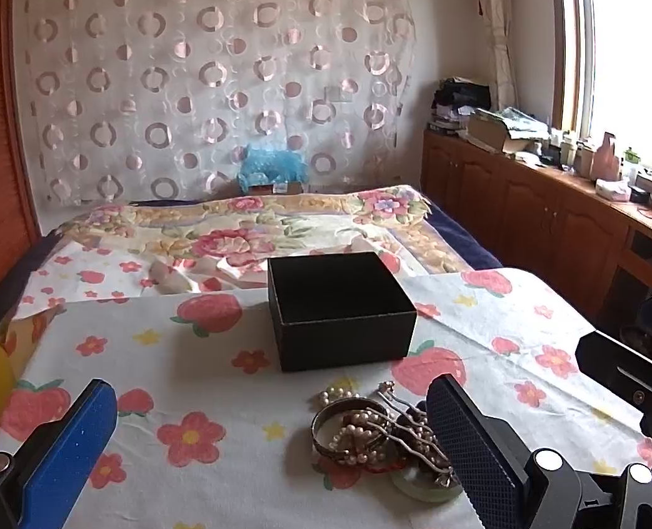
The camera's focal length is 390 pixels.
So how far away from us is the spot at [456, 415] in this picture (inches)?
Its depth is about 3.7 in.

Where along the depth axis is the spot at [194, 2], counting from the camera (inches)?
About 63.7 in.

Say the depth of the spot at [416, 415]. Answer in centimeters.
Looks like 28.9 cm.

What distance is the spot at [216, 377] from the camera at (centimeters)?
33.1 cm.

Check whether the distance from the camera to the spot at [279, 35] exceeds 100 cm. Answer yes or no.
yes

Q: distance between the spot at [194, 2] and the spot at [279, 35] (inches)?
It's about 20.0 in.

